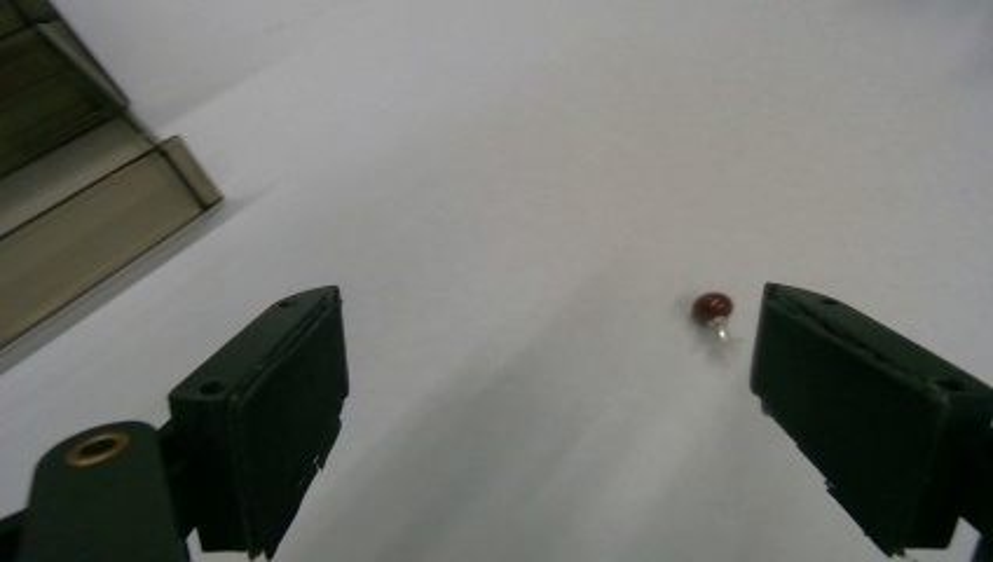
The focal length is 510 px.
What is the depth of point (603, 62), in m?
0.212
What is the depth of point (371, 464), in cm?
13.2
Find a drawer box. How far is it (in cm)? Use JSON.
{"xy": [83, 221], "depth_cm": 13.9}
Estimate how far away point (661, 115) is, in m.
0.197
